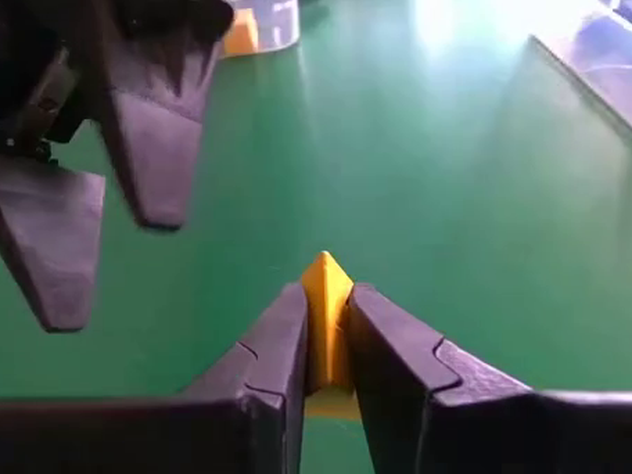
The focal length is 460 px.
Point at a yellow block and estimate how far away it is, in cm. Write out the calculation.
Location: (244, 49)
Endpoints: (237, 10), (242, 53)
Apparent size = √((242 - 237)² + (53 - 10)²) = 43 px
Actual size ≈ 4.1 cm
Depth = focal length × actual size / apparent size = 460 × 4.1 / 43 = 43.9 cm
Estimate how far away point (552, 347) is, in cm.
21.7
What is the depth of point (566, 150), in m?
0.303
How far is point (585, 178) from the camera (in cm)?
28.5
